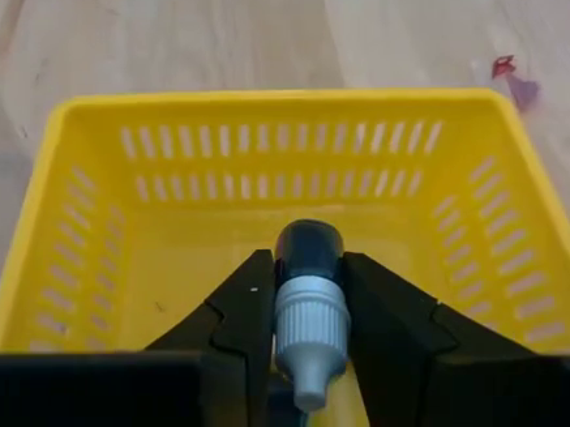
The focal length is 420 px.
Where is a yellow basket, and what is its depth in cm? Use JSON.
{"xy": [176, 174], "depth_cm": 16.5}
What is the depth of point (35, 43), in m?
0.241
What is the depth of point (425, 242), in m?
0.175
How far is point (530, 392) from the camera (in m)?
0.040
